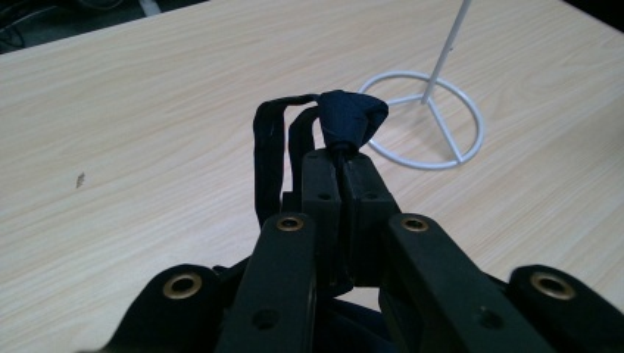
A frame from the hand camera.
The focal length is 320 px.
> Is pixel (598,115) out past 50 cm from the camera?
no
